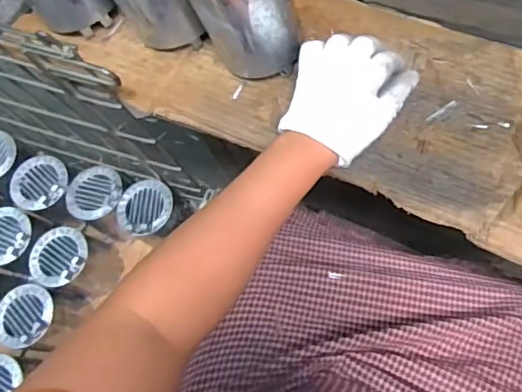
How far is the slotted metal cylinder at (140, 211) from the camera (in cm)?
79.6
